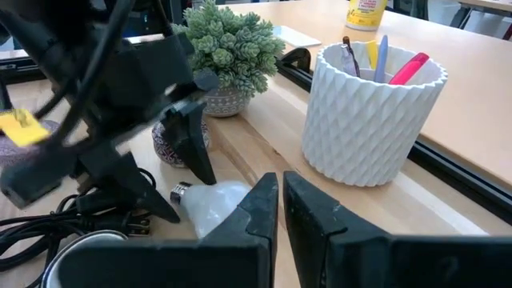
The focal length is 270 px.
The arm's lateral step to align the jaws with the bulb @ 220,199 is 3.9 centimeters left.
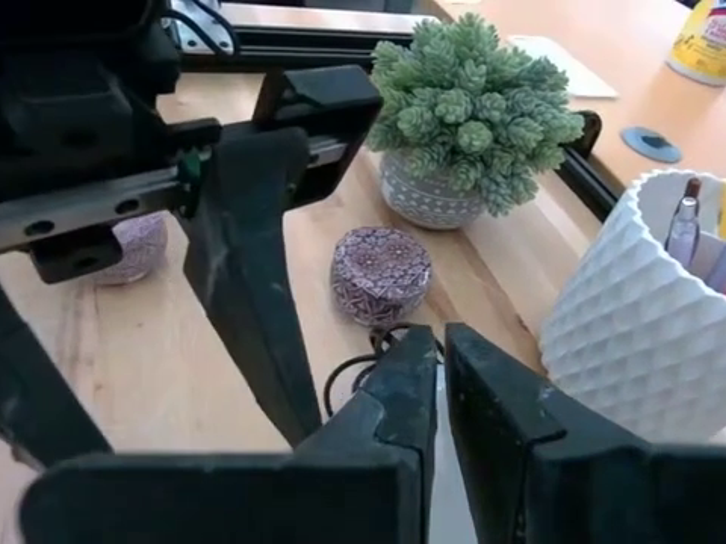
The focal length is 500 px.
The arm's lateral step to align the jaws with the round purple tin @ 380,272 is 2.0 centimeters left.
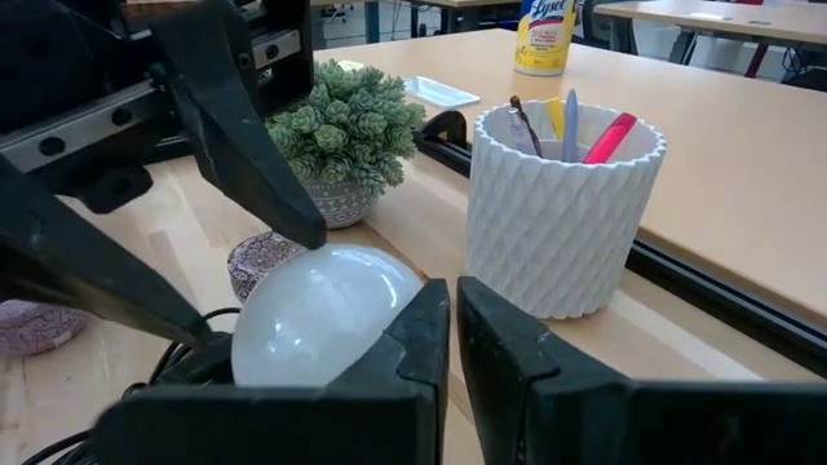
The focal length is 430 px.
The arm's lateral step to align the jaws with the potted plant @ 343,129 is 6.6 centimeters left.
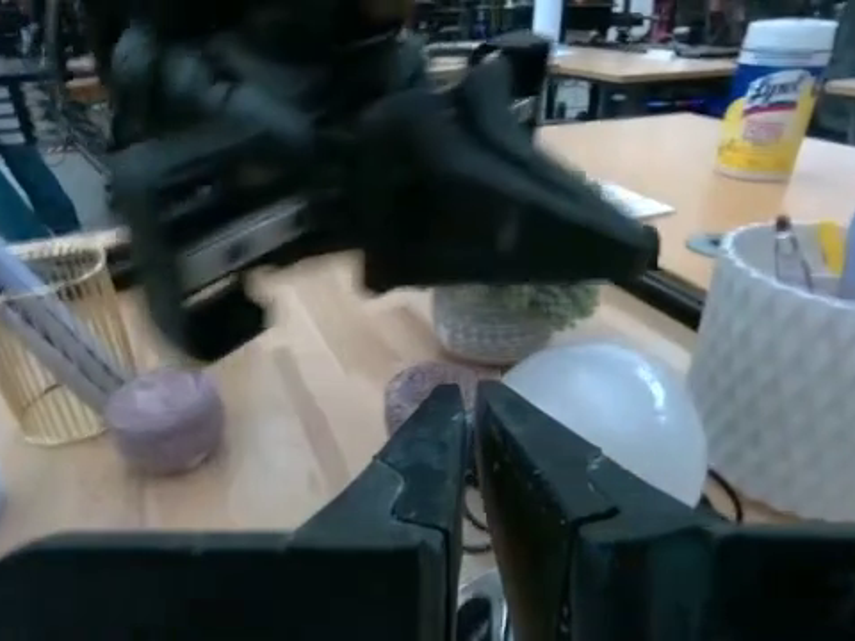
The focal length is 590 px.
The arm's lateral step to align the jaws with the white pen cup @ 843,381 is 16.5 centimeters right.
